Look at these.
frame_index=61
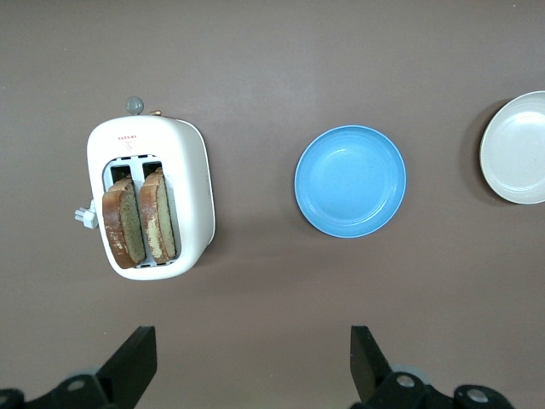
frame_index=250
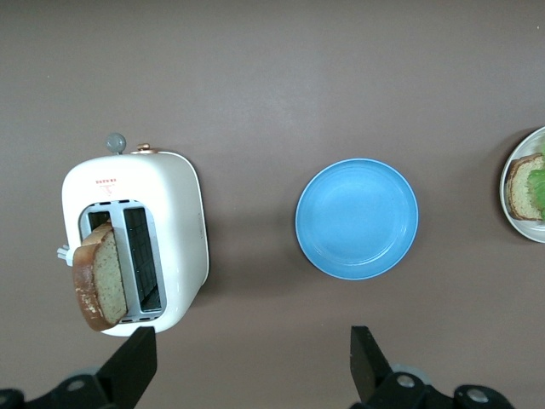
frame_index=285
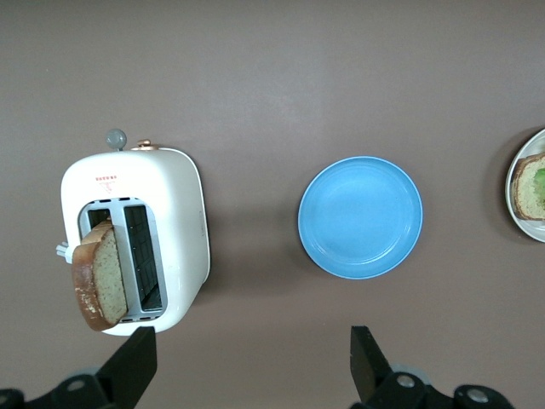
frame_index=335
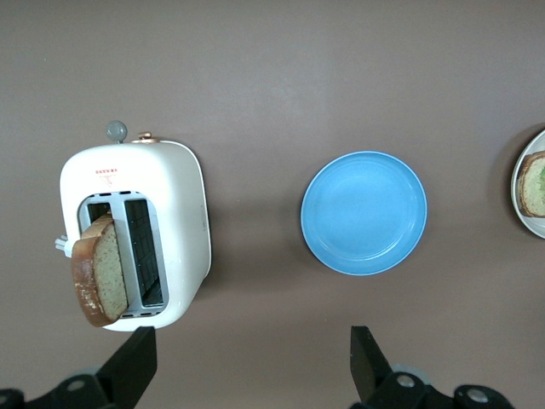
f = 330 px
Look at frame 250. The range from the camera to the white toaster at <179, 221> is 16 inches.
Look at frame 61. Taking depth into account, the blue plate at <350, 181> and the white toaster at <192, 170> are 11 inches apart.
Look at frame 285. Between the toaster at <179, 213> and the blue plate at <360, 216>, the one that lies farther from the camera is the blue plate.
